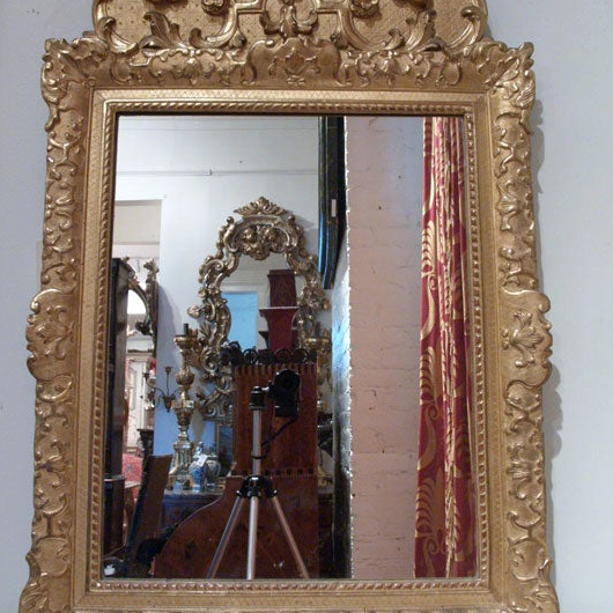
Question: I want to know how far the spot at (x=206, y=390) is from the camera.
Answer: 2.15 m

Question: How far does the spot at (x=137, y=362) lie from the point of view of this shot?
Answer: 2.14 m

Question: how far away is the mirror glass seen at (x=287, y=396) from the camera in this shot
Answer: 2.15 m

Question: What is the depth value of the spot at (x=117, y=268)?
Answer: 2.16 m

